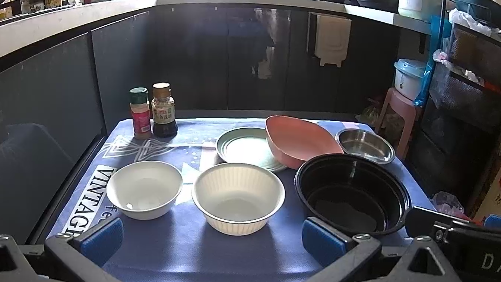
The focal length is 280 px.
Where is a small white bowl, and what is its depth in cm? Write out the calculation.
Location: (144, 190)
Edge pixels: (105, 190), (181, 190)
Apparent size = 181 - 105 = 76 px
Actual size ≈ 10.4 cm
Depth = focal length × actual size / apparent size = 280 × 10.4 / 76 = 38.3 cm
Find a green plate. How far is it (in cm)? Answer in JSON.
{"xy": [243, 149], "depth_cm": 51.8}
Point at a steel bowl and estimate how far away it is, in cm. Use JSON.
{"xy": [365, 146], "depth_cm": 51.8}
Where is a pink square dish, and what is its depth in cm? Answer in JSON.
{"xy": [301, 139], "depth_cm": 51.7}
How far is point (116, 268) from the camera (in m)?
0.297
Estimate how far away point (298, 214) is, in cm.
37.3
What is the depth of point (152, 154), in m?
0.503
